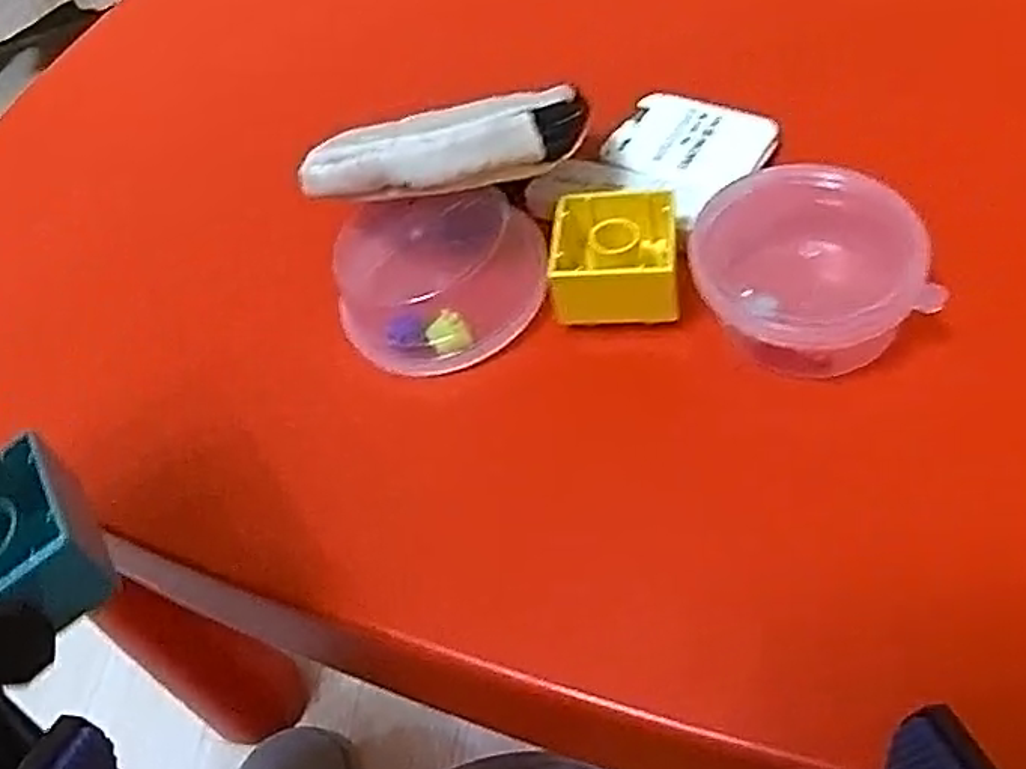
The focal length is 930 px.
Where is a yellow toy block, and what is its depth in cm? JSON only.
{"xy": [610, 252], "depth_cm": 22.9}
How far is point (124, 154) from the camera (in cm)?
36.1
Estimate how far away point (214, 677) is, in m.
0.633
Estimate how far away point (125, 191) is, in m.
0.342
